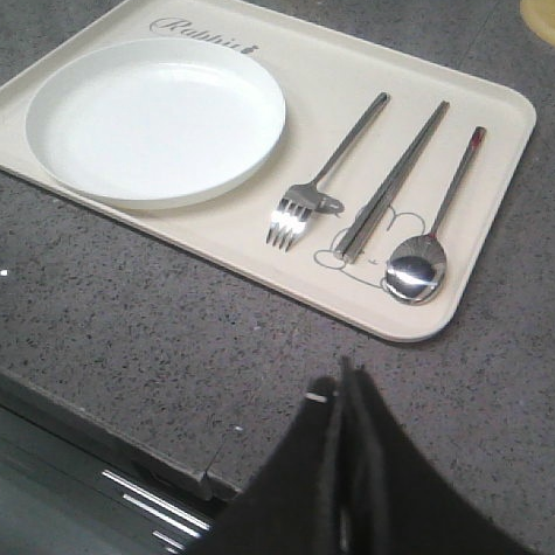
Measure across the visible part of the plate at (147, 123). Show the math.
Actual size ≈ 18.2 cm
Edge pixels: (26, 123), (283, 123)
Size in pixels = 283 - 26 = 257 px
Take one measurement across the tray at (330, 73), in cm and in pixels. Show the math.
Actual size ≈ 37.7 cm
Edge pixels: (56, 48), (488, 231)
Size in pixels = √((488 - 56)² + (231 - 48)²) = 469 px
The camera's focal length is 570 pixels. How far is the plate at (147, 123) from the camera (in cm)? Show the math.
Depth = focal length · actual size / size in pixels = 570 · 18.2 / 257 = 40.4 cm
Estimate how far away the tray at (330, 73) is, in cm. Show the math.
Depth = focal length · actual size / size in pixels = 570 · 37.7 / 469 = 45.8 cm
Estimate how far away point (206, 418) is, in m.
0.307
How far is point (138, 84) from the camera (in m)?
0.466
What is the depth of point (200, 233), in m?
0.380
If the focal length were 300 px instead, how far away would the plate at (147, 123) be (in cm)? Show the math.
Depth = focal length · actual size / size in pixels = 300 · 18.2 / 257 = 21.2 cm
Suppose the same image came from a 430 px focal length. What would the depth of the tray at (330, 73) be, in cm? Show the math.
Depth = focal length · actual size / size in pixels = 430 · 37.7 / 469 = 34.6 cm
